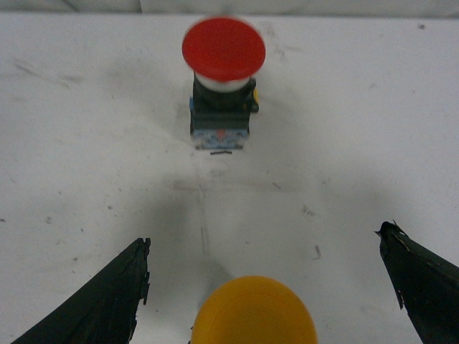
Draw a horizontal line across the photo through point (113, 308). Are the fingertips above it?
Yes
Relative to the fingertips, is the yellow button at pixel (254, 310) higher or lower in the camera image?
Lower
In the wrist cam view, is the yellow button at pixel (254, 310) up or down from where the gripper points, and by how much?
Down 0.9 centimeters
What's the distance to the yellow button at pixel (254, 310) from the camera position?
8.7 centimeters
